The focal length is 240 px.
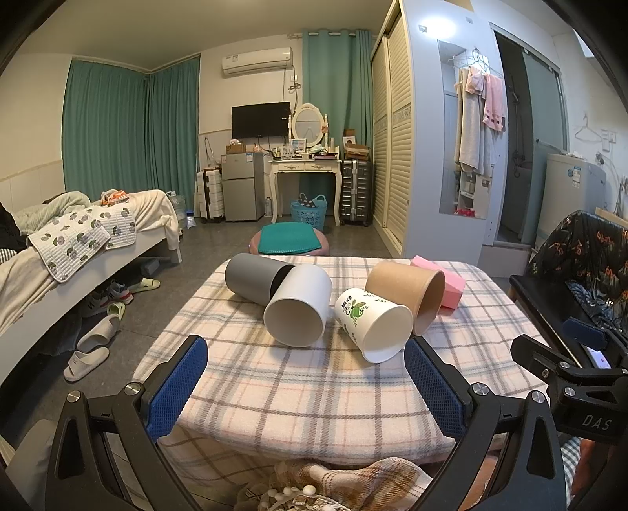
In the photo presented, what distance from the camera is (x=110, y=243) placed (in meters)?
0.966

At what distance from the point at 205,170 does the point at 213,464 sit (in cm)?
290.9

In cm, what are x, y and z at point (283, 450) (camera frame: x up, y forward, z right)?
(-15.7, 16.6, -1.9)

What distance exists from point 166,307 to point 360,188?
6.757 feet

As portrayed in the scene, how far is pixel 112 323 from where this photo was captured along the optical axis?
89.7cm

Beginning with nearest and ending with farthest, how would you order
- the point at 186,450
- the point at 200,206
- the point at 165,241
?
the point at 186,450 → the point at 165,241 → the point at 200,206

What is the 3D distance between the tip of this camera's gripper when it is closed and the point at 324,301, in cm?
15.1

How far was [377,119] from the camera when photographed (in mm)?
2122

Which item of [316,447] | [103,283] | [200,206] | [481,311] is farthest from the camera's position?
[200,206]

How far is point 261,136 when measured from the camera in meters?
2.555

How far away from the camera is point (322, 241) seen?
0.755 meters

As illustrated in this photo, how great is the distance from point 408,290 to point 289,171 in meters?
2.350

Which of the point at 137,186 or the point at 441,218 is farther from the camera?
the point at 137,186

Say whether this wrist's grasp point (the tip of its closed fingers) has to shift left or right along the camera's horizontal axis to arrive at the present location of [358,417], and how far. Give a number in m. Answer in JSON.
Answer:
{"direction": "right", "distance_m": 0.049}

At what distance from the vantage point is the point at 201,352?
0.326 ft

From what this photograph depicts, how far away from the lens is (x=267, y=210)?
2.873 metres

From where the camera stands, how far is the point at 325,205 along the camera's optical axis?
2.122m

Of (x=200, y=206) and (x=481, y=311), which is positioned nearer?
(x=481, y=311)

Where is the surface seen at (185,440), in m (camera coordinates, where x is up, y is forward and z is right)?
(-0.185, 0.189, -0.129)

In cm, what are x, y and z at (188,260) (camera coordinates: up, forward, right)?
(7.2, 177.5, -93.0)

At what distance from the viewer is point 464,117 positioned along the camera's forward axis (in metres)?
0.981

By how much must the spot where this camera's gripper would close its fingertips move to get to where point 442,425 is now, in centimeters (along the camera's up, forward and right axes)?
(-2.1, -6.7, 4.9)

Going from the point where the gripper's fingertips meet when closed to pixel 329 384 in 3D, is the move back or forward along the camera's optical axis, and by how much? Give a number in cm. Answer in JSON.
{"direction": "forward", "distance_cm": 9.8}

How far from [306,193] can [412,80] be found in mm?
1831

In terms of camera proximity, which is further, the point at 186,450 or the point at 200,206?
the point at 200,206

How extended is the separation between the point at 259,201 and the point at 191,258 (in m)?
1.235

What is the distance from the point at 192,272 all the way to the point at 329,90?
2449 mm
